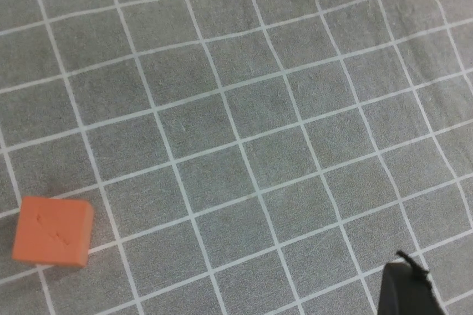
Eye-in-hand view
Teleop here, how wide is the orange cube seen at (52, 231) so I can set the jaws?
Approx. 4.0 centimetres
